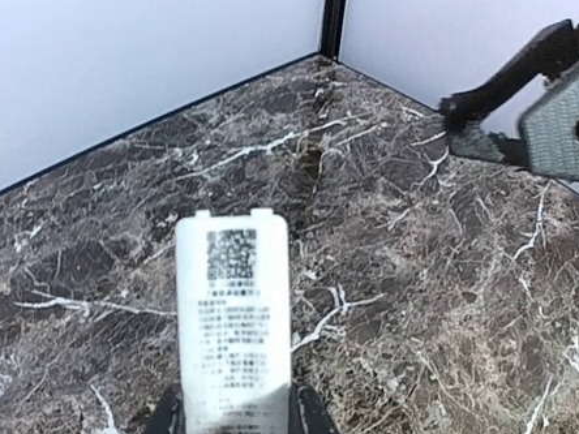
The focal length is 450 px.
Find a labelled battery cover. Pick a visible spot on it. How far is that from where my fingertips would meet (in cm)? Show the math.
Where the fingertips would meet: pixel (239, 404), depth ≈ 9.2 cm
Labelled battery cover: pixel (232, 257), depth ≈ 9.4 cm
Ahead = object depth − fingertip depth = 9.4 − 9.2 = 0.2 cm
Right of the fingertips ≈ -0.2 cm
Down from the fingertips ≈ -3.5 cm
Distance = √(ahead² + right² + down²) = √(0.2² + (-0.2)² + (-3.5)²) = 3.5 cm
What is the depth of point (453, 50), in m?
0.674
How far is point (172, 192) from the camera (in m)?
0.524
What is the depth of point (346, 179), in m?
0.541
